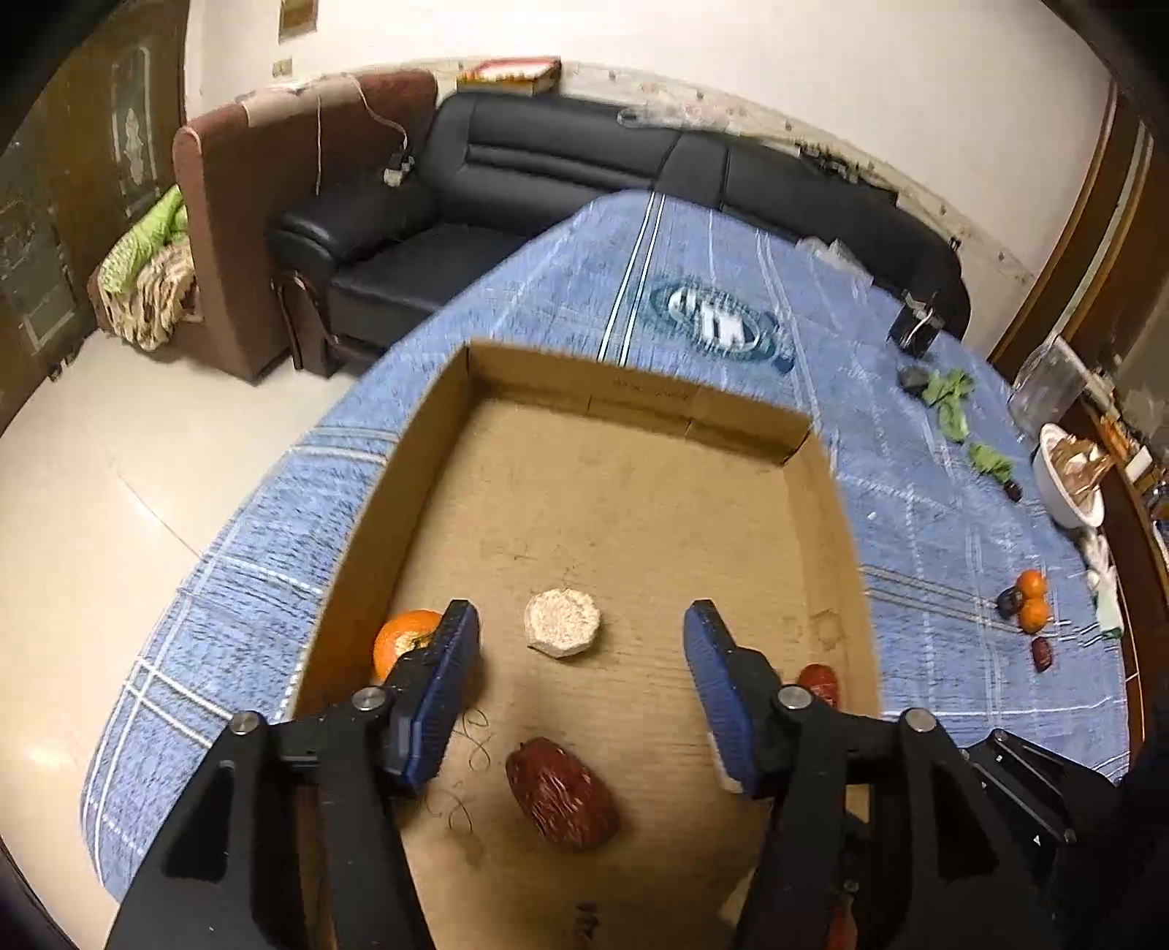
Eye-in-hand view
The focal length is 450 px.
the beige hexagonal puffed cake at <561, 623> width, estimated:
2.9 centimeters
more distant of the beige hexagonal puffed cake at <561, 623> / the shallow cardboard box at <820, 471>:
the shallow cardboard box
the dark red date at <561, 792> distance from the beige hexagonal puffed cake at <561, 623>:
6.1 centimeters
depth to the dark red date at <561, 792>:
11.6 centimeters
